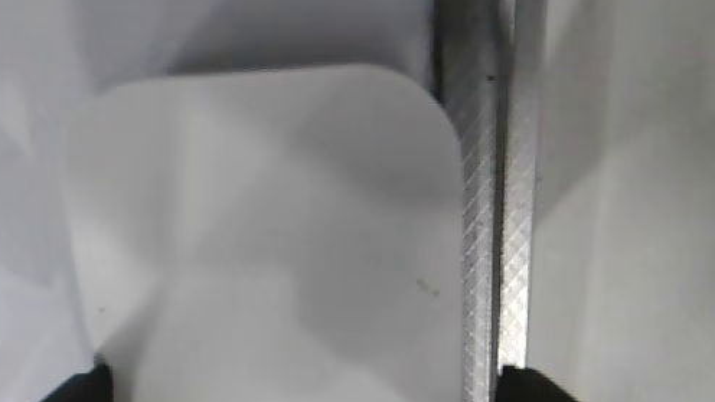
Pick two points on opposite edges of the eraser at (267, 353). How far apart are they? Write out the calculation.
Real size ≈ 6.3 cm
Edges: (100, 353), (459, 353)
Size in the image = 459 − 100 = 359 px
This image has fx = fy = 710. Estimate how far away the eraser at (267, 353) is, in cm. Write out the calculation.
Depth = focal length × real size ÷ size in the image = 710 × 6.3 ÷ 359 = 12.5 cm
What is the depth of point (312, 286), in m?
0.120
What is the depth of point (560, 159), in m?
0.143
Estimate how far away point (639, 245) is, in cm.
15.1
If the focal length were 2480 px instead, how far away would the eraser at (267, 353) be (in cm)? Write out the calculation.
Depth = focal length × real size ÷ size in the image = 2480 × 6.3 ÷ 359 = 43.5 cm
